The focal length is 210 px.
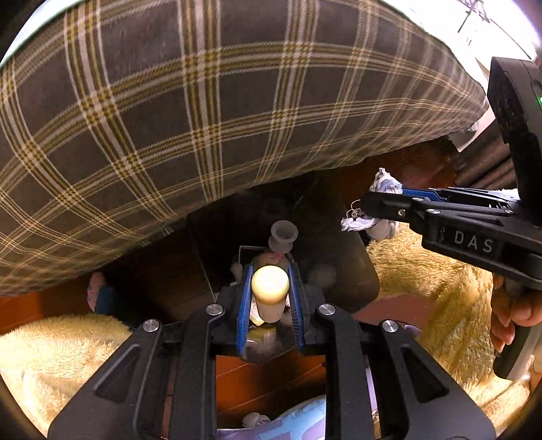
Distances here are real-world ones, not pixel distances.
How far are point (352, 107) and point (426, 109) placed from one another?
0.438ft

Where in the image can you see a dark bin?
(339, 244)

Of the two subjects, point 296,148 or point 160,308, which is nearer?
point 296,148

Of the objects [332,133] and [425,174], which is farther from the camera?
[425,174]

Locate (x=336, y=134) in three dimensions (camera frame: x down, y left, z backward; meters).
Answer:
(-0.058, -0.044, -0.130)

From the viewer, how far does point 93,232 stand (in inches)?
4.07

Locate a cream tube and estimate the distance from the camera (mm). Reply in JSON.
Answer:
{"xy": [270, 288], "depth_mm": 101}

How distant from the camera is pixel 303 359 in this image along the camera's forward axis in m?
0.377

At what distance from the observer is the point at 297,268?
4.51 inches

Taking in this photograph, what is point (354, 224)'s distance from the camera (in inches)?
5.51

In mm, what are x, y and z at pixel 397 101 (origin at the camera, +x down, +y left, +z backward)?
(-91, -99, -123)

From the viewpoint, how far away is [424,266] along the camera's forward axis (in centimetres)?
25.5

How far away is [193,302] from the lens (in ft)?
1.183

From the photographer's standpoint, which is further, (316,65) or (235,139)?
(235,139)

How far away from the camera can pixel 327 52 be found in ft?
0.228

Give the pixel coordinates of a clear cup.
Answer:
(283, 237)

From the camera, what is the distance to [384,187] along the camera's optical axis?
13.8 cm

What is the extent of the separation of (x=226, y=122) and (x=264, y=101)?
0.020m

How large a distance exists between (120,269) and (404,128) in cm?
51.6

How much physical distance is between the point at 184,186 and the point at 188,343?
0.087 m
